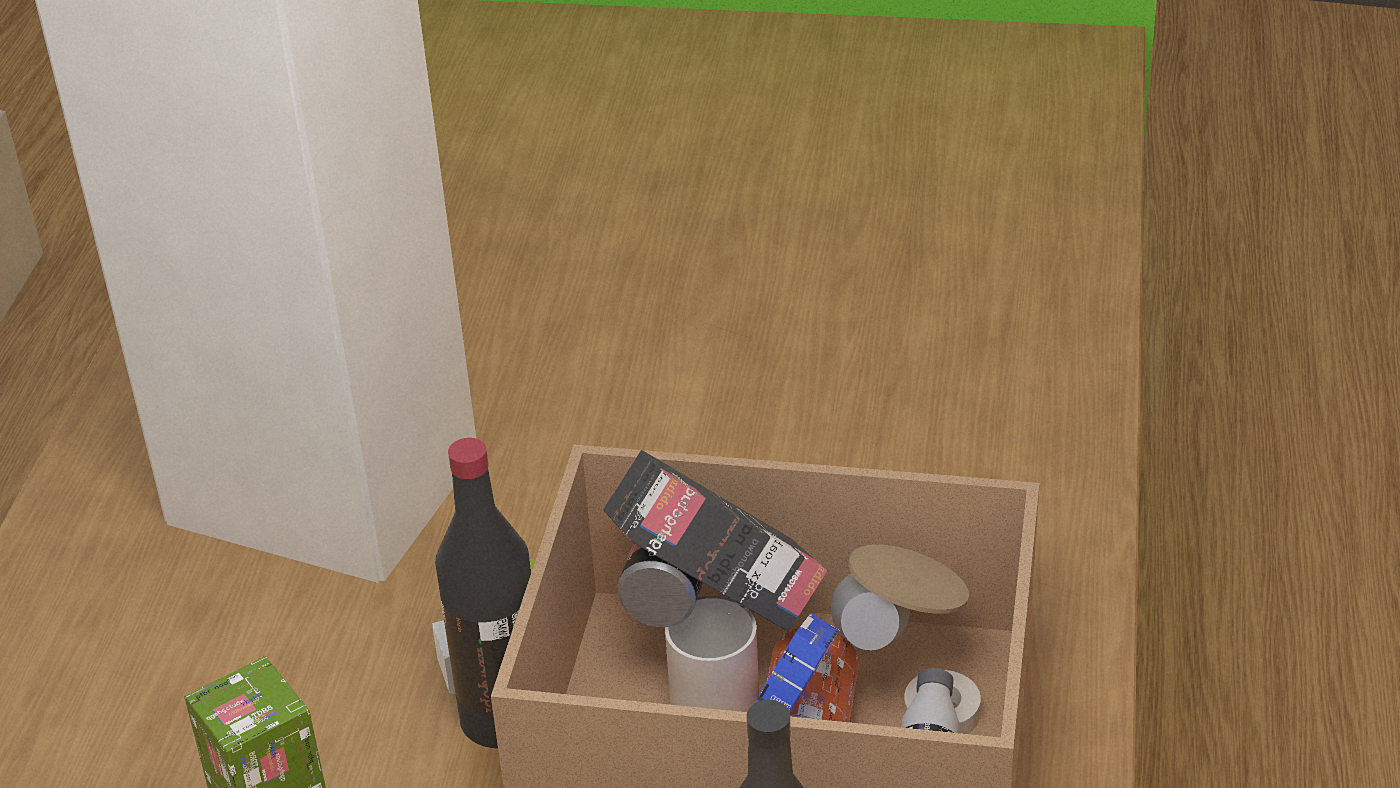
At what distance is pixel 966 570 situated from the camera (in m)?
2.07

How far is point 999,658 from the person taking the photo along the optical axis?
208.0 centimetres

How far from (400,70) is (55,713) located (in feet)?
2.08

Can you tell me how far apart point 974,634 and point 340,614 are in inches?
22.41

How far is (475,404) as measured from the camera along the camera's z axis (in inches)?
93.92

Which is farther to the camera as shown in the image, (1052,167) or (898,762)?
(1052,167)

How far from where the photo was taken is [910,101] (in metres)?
2.78

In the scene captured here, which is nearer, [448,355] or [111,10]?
[111,10]

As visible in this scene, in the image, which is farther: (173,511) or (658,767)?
(173,511)

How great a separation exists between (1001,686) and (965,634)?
69 millimetres

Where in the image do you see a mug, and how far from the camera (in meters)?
(714, 639), 2.045 meters

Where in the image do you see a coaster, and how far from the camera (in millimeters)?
(908, 579), 1973 millimeters

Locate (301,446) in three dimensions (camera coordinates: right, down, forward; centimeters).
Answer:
(-35.2, 4.6, 211.6)

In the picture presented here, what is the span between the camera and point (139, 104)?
1933mm

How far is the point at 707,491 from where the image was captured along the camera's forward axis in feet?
6.57

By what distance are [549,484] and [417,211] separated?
0.33 meters

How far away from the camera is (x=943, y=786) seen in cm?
181.7

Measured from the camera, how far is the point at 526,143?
2.75 metres

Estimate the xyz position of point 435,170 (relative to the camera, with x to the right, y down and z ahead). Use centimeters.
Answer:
(-23.3, -19.7, 210.8)
